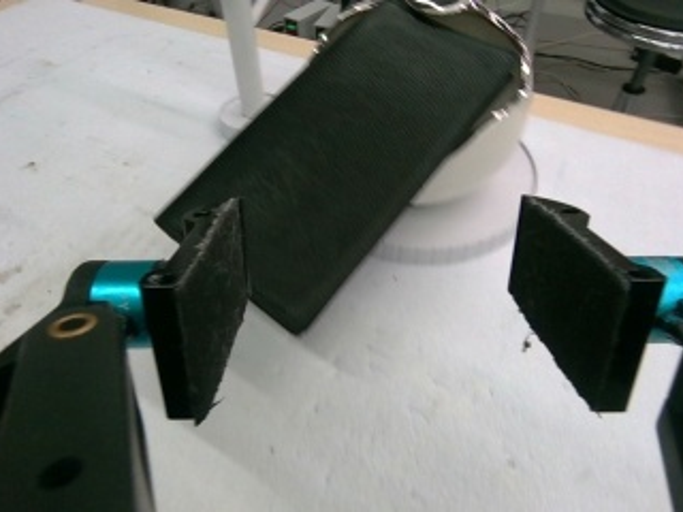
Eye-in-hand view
Question: Where along the depth axis is the spot at pixel column 654, row 468, counting from the camera in mm? A rough figure will do. Return JSON.
Answer: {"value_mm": 207}

Question: Estimate the camera's range to the spot at pixel column 336, row 378. Answer in mm. A rough figure will do. Return JSON.
Answer: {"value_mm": 239}

Question: camera to the spot at pixel column 265, row 22 distance pls
Answer in mm. A rough figure will do. Return JSON.
Answer: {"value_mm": 2180}

Question: Which is the closer of the two, the spot at pixel column 146, row 120 or the spot at pixel column 314, row 338? Return JSON.
Answer: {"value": "spot at pixel column 314, row 338"}

Question: need distance the spot at pixel column 336, row 378 to the spot at pixel column 146, row 120
Answer in mm. A rough figure will do. Return JSON.
Answer: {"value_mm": 293}

Question: Quick one: depth of the spot at pixel column 485, row 22 in mm? A rough figure will do. Return JSON.
Answer: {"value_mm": 268}

Question: In the actual world, the spot at pixel column 314, row 338 is how far from the spot at pixel column 654, row 468 in mm? A rough figure will do. Return JSON.
Answer: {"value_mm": 170}

